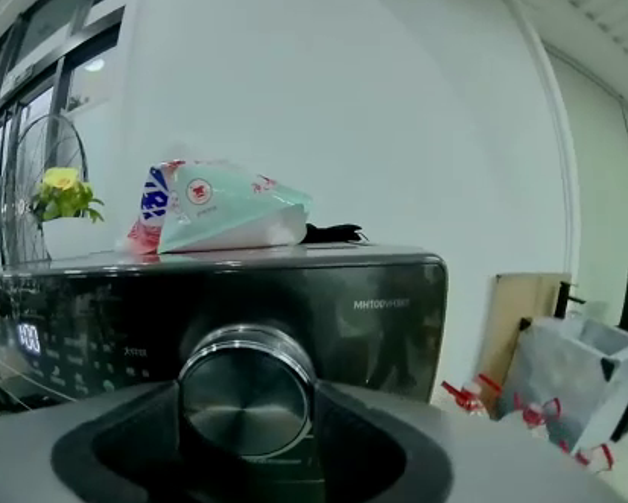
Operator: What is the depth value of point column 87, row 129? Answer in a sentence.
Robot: It's roughly 40.6 inches from the lens.
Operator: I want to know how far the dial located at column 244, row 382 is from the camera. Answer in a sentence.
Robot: The depth is 3.4 inches.
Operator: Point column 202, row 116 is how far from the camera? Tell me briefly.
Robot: Roughly 31.7 inches.
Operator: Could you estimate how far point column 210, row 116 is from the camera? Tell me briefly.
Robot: 31.8 inches or so.
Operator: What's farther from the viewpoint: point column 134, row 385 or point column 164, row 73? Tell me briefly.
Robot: Point column 164, row 73, by depth.
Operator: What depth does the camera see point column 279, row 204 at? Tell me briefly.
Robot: Maybe 8.8 inches.
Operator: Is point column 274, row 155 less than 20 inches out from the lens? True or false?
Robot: false
